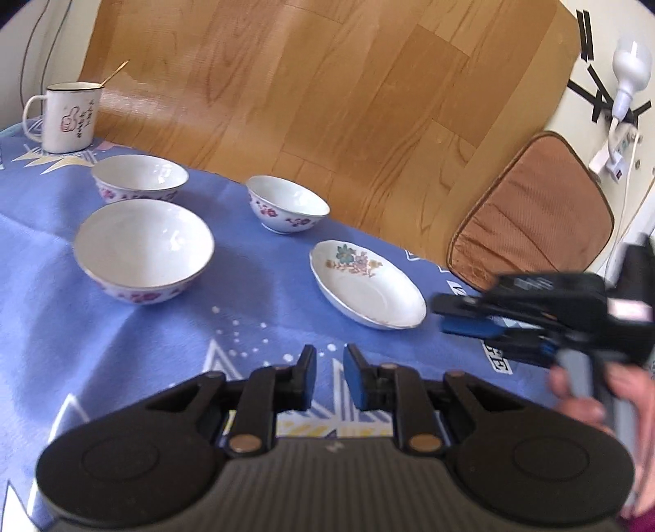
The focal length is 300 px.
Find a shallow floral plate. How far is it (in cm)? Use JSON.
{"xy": [367, 284], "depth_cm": 29.4}
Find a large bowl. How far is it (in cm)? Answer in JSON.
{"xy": [144, 251], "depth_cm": 17.3}
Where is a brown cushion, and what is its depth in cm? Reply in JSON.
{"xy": [536, 213], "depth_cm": 44.4}
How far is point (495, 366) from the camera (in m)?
0.284
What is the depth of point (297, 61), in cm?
33.5
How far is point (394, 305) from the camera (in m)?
0.279
